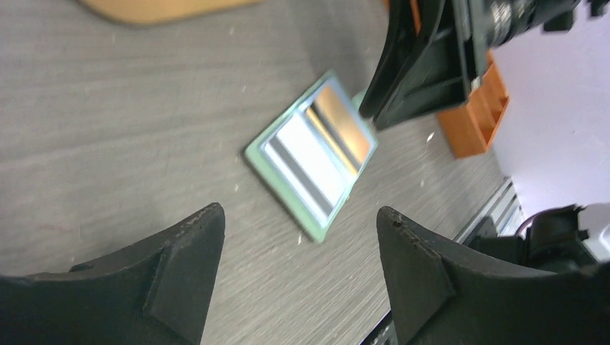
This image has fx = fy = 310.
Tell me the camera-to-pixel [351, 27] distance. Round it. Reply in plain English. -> About 15 inches from the camera.
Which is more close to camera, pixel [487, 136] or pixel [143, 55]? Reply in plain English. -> Pixel [143, 55], it seems.
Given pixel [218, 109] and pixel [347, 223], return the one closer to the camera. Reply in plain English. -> Pixel [218, 109] sits closer.
